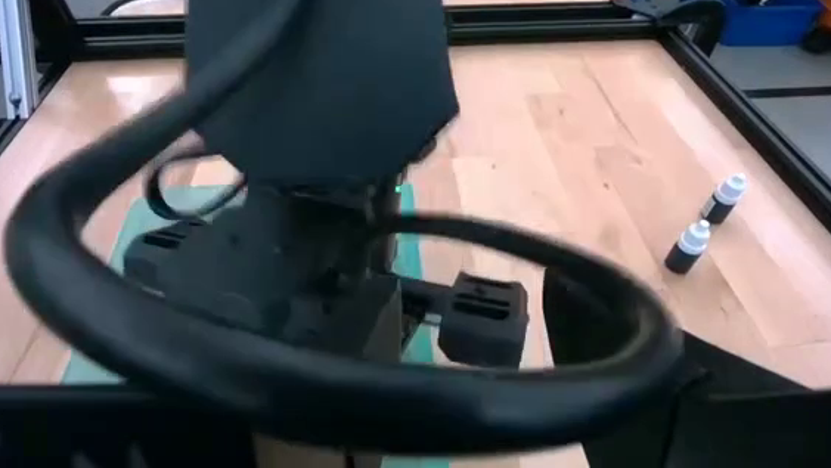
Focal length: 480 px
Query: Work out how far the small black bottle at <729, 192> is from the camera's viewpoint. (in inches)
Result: Close to 14.7 inches.
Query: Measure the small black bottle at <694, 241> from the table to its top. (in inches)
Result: Its top is 1.6 inches up.
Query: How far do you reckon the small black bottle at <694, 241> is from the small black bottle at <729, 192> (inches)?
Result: Somewhere around 2.7 inches.
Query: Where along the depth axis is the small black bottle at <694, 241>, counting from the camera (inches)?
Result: 13.4 inches or so.
